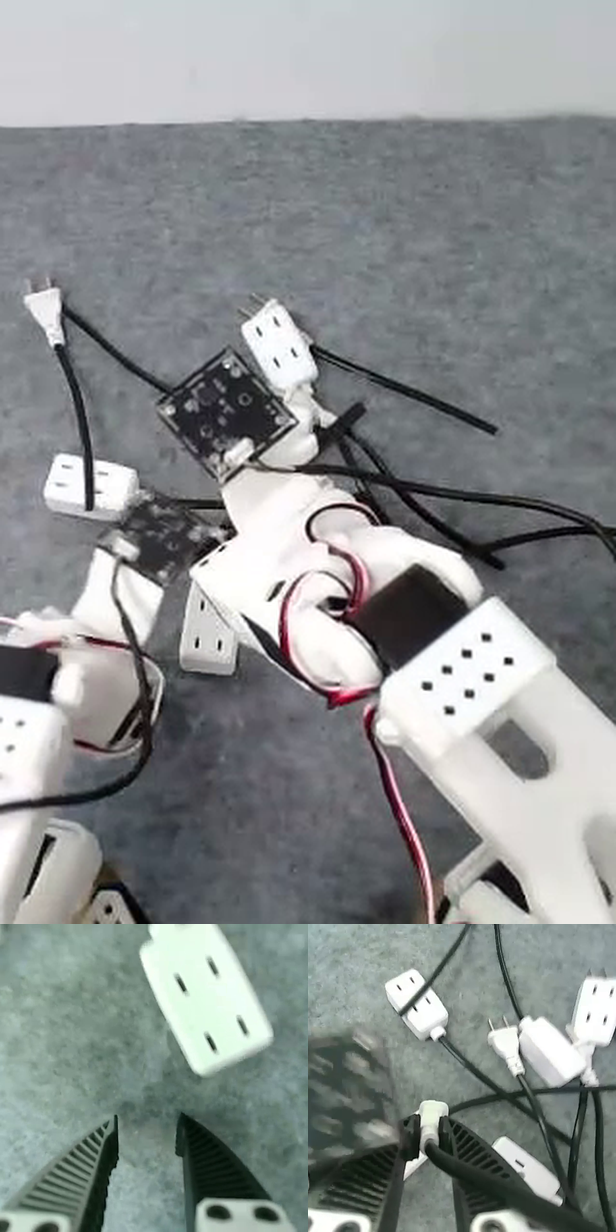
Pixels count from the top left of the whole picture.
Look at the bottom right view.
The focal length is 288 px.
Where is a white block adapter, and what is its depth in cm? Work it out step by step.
Position in the image: (550, 1051)
Endpoints: (521, 1022), (572, 1078)
Size in pixels = sqrt((572 - 521)**2 + (1078 - 1022)**2) = 76 px
Physical size ~ 5.5 cm
Distance = focal length * physical size / size in pixels = 288 * 5.5 / 76 = 20.8 cm
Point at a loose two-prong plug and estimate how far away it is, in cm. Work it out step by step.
Position in the image: (504, 1042)
Endpoints: (493, 1049), (518, 1045)
Size in pixels = sqrt((518 - 493)**2 + (1049 - 1045)**2) = 25 px
Physical size ~ 1.9 cm
Distance = focal length * physical size / size in pixels = 288 * 1.9 / 25 = 21.9 cm
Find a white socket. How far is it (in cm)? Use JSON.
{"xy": [416, 1004], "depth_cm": 21.4}
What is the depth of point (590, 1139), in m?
0.215
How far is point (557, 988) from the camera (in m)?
0.247
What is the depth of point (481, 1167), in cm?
9.7
